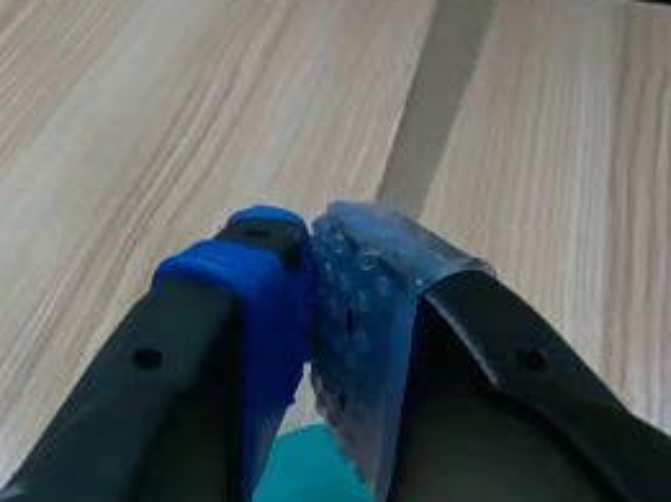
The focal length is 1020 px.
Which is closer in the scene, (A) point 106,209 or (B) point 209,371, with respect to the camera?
(B) point 209,371

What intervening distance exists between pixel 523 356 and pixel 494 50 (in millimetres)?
444

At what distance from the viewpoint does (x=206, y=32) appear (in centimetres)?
52.3

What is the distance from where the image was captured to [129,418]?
0.276ft

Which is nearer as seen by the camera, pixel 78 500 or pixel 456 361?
pixel 78 500

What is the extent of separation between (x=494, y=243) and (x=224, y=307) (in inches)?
12.44

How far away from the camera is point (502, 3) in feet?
1.828

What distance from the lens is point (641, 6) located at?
1.839 ft

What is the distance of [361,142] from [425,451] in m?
0.358

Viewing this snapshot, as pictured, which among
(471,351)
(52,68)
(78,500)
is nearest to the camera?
(78,500)

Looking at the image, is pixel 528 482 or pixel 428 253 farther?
pixel 428 253

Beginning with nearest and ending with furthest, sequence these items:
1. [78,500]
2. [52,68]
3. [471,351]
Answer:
[78,500] < [471,351] < [52,68]

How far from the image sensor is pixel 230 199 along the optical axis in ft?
1.389

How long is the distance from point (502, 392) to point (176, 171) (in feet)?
1.177

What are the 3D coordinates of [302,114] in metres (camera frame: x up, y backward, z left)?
(0.064, -0.472, 0.016)

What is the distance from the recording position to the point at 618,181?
0.445 meters

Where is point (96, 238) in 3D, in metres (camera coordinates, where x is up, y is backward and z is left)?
(0.005, -0.400, 0.096)

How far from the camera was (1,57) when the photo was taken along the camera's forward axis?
49.7 centimetres

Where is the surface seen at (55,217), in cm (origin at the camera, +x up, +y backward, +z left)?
(1.4, -40.9, 11.6)

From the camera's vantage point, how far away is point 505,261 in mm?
403

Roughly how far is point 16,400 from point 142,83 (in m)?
0.198

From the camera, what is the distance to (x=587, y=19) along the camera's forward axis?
54.8cm

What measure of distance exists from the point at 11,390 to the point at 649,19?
388 millimetres
